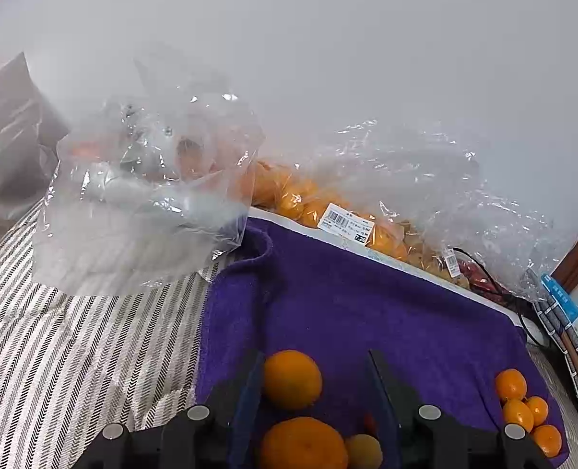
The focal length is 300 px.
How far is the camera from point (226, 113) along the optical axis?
181 mm

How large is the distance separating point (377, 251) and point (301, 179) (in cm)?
12.9

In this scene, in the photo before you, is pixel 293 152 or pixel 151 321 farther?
pixel 293 152

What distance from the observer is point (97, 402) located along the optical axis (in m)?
0.11

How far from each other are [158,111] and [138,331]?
14.7 centimetres

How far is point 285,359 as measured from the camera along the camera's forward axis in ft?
0.48

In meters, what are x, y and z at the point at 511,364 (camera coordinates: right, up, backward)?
(0.257, -0.142, -0.245)

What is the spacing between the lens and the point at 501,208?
373 millimetres

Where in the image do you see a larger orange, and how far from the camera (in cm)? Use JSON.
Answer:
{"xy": [302, 458], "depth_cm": 9.6}

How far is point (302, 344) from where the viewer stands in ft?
0.64

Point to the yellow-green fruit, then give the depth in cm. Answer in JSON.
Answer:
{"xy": [364, 455], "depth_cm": 11.9}

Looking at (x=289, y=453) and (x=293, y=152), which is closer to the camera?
(x=289, y=453)

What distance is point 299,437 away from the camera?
0.343 ft

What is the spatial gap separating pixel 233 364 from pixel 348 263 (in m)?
0.15

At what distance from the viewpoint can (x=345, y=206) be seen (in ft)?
1.14

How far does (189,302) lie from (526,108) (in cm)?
55.1

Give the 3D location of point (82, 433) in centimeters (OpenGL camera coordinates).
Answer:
(-10.9, -9.3, -9.6)

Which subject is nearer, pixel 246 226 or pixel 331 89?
pixel 246 226

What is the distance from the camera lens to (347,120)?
0.36 metres
